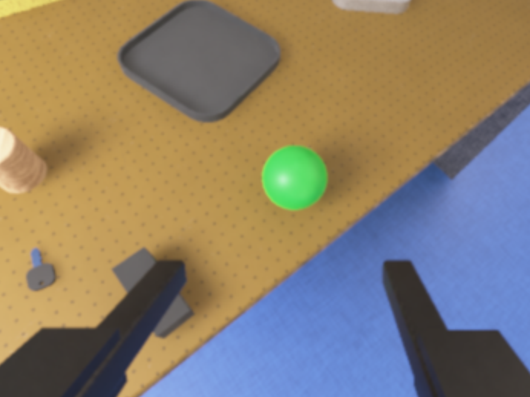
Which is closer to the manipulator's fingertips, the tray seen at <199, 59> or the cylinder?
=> cylinder
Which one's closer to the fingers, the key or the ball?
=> ball
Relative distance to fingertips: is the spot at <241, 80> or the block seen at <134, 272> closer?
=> block seen at <134, 272>
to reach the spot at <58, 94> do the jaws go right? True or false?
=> false
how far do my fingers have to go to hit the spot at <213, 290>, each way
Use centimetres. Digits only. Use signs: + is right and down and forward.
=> [-8.5, +11.5, +17.1]
